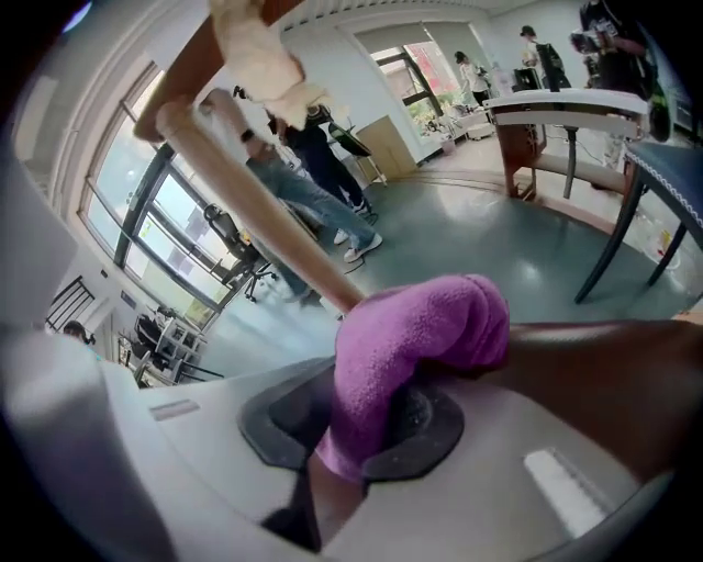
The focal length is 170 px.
> How far off is pixel (411, 251) from whoever took this picture, in centimeters?
80.4
> the depth at pixel (348, 272), in centimeters?
101.6
> Can you tell how far pixel (392, 278) is from the camera, in centimeters?
76.3
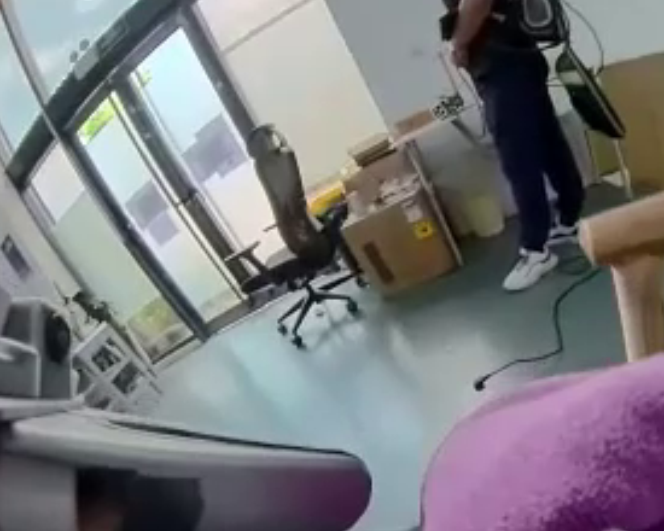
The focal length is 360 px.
> How far off is pixel (199, 387) from whoever took this picture, in centimeters?
266.3
> the depth at pixel (501, 235), in centimeters?
198.8
> Can you tell how far pixel (286, 271) is from the camera, in centimeters?
213.9
